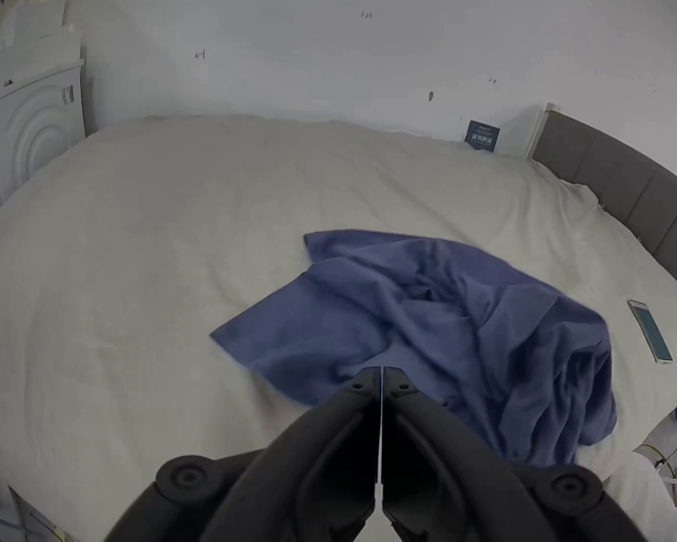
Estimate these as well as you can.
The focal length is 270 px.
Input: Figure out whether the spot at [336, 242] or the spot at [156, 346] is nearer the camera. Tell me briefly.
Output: the spot at [156, 346]
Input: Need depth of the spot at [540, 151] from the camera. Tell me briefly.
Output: Roughly 94.9 cm from the viewpoint.
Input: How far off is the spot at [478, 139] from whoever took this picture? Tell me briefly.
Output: 107.2 cm.
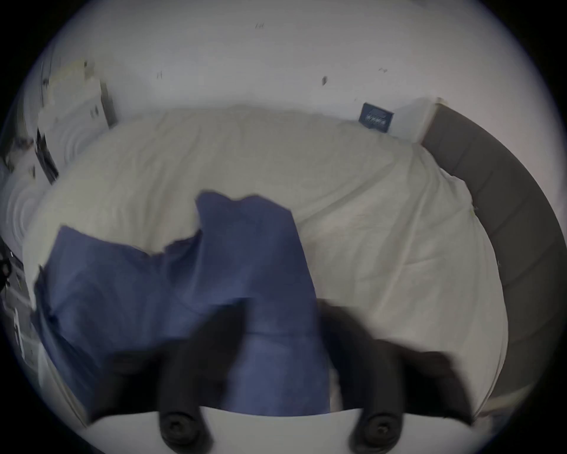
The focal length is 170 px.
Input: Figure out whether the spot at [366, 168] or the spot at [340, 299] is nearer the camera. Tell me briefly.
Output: the spot at [340, 299]
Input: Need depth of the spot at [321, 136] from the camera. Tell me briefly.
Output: Roughly 44.8 cm from the viewpoint.
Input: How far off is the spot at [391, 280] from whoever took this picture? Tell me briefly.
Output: 19.0 cm.
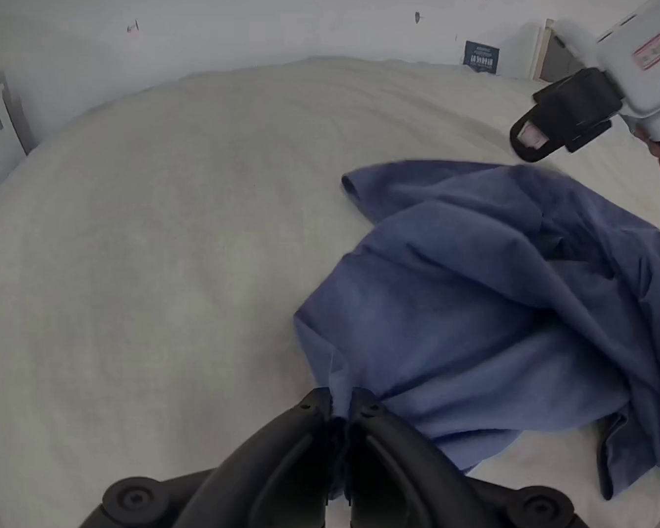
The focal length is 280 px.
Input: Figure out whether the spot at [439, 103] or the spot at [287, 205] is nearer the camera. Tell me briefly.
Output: the spot at [287, 205]
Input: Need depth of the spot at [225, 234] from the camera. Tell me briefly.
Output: Roughly 19.5 cm from the viewpoint.
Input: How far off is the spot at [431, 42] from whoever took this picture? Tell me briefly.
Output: 77.9 cm.
